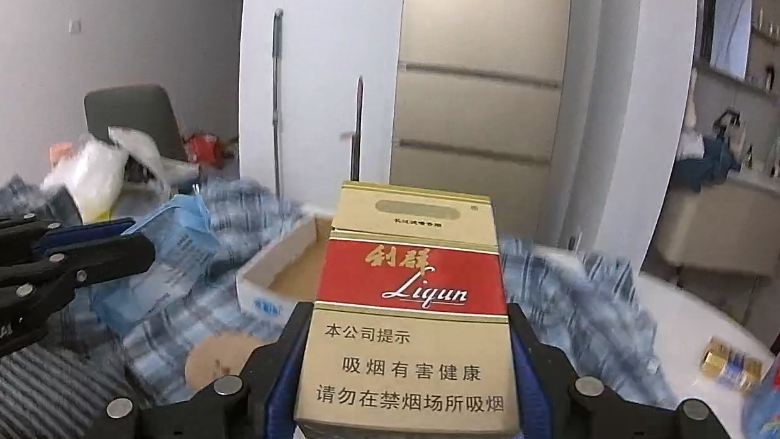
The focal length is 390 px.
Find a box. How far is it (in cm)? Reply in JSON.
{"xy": [406, 357], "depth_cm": 9.3}
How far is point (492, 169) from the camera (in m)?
1.203
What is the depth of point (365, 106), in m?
1.719
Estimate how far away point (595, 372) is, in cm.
30.9
